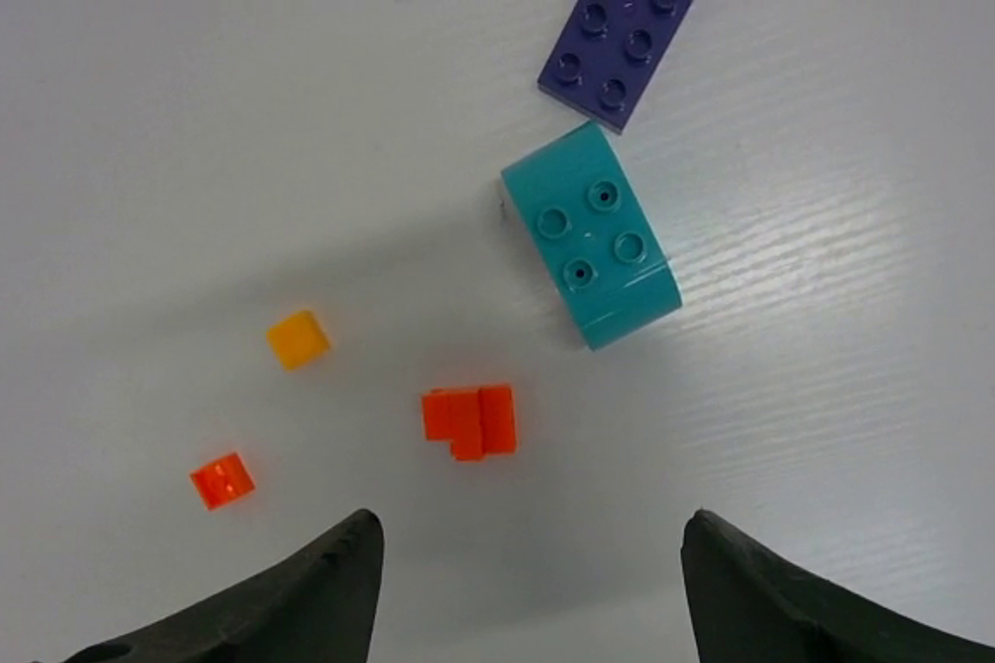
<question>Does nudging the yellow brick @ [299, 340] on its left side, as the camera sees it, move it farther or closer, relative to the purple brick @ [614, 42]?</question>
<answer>closer</answer>
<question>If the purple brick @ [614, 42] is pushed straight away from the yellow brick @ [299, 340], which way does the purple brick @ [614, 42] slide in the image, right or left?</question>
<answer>right</answer>
